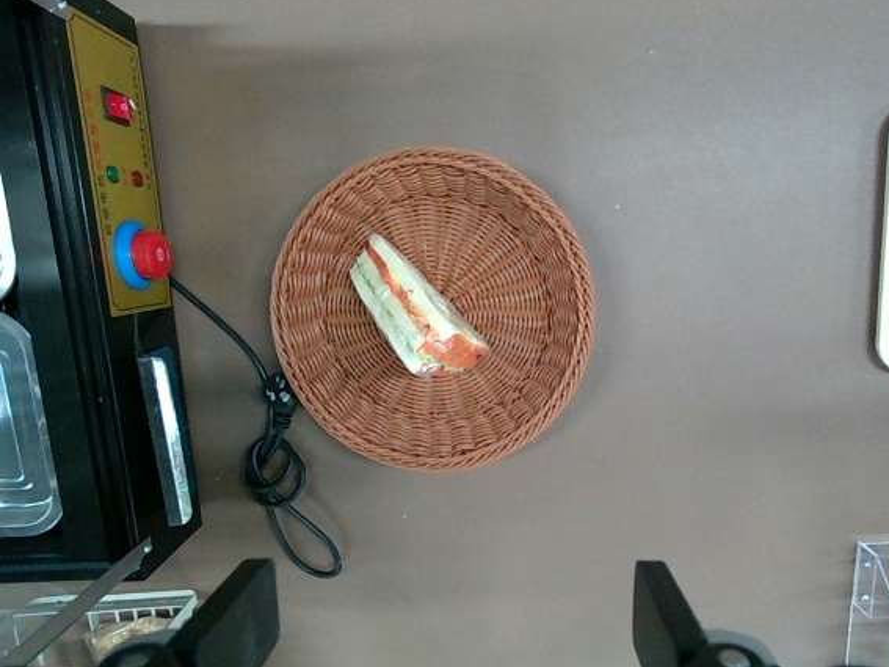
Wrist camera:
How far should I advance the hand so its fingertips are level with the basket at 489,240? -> That'd be 0.435 m.
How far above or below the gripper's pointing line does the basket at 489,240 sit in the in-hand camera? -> Looks like 0.109 m up.
